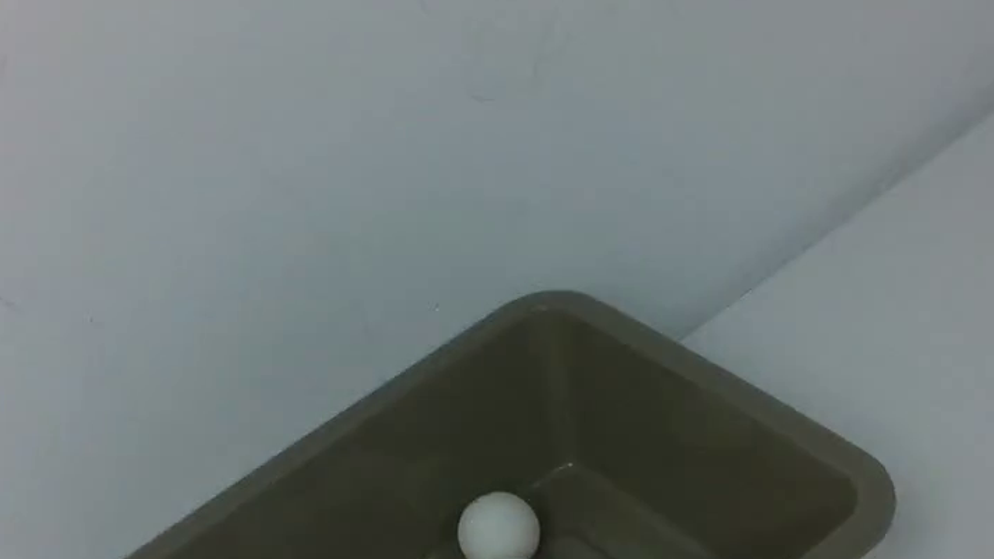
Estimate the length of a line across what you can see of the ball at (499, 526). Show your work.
True span ≈ 3.7 cm
Edges: (459, 536), (536, 518)
Span in pixels = √((536 − 459)² + (536 − 518)²) = 79 px
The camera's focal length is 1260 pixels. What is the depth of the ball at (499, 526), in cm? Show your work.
Depth = focal length × true span / span in pixels = 1260 × 3.7 / 79 = 59.0 cm
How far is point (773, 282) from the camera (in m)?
0.699
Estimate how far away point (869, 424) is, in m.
0.615
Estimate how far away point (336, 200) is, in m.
0.528
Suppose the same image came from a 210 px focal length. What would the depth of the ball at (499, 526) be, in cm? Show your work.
Depth = focal length × true span / span in pixels = 210 × 3.7 / 79 = 9.8 cm
